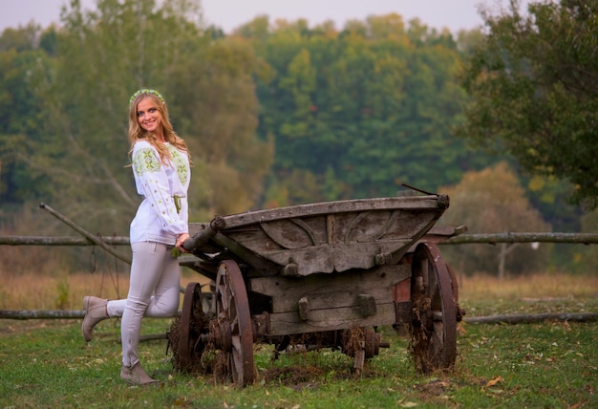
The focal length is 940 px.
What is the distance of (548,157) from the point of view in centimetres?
1642

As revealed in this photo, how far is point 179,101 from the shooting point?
5484 cm

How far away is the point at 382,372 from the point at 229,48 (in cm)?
5351

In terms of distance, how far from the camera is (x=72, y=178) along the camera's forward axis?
167 feet

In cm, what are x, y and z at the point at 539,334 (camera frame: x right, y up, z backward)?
(256, -139, -1000)

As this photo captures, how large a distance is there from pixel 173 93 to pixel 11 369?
150 ft

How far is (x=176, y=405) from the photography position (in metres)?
6.14

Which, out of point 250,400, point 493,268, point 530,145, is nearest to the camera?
point 250,400

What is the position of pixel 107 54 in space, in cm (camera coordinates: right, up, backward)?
(-1040, 812, -5100)

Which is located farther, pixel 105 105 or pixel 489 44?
pixel 105 105

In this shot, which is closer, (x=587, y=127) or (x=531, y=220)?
(x=587, y=127)

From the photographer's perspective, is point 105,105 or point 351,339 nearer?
point 351,339

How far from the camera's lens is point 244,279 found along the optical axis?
699 cm

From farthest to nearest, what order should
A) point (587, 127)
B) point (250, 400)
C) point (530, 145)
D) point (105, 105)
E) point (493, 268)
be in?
point (105, 105) > point (493, 268) > point (530, 145) > point (587, 127) > point (250, 400)

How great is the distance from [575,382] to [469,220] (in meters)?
41.1

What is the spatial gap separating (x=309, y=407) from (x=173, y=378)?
5.82 ft

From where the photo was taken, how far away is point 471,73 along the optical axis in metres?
19.8

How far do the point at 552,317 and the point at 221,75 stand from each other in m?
48.3

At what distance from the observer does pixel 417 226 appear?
6746 mm

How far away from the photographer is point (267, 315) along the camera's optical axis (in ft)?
22.0

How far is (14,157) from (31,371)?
51927 millimetres

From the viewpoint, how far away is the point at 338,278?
686 cm

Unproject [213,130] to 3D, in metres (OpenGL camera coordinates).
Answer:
(-5.12, 4.43, -56.22)
